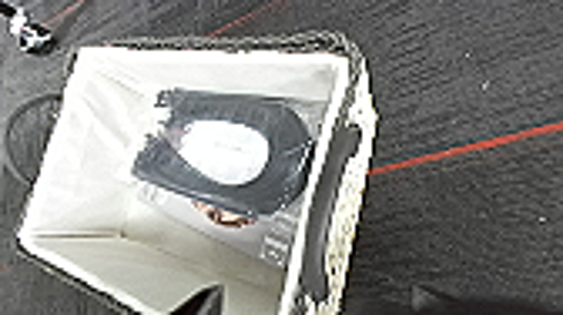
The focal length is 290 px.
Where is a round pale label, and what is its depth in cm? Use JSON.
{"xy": [226, 149], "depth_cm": 38.4}
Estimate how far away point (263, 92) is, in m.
0.354
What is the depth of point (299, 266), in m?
0.212
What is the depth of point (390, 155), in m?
0.373
